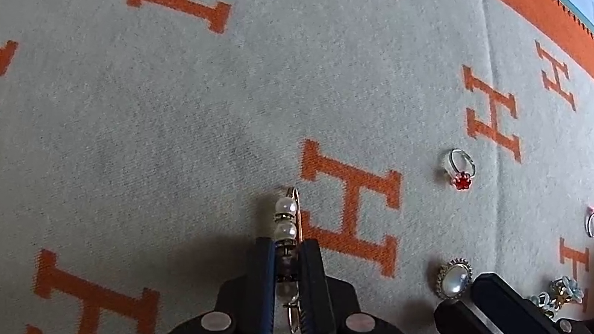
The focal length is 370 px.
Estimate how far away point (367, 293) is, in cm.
13.6
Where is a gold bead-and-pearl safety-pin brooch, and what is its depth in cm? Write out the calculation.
Location: (286, 234)
Opposite edges: (287, 188), (287, 313)
Apparent span = 313 - 188 = 125 px
Physical span ≈ 4.6 cm
Depth = focal length × physical span / apparent span = 370 × 4.6 / 125 = 13.6 cm
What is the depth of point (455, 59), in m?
0.19
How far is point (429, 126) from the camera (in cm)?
16.7
